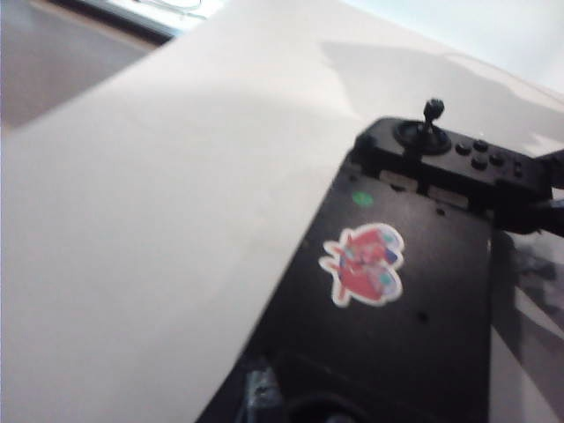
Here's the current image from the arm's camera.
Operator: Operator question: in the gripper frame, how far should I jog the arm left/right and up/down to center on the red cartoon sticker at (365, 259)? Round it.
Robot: Move 4 cm to the right and 2 cm down.
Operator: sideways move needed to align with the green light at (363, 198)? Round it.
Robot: 5 cm to the right, approximately.
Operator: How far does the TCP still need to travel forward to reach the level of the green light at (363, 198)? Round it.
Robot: 11 cm along the approach axis.
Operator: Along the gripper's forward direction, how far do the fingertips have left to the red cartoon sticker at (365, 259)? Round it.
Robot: I'd say 8 cm.
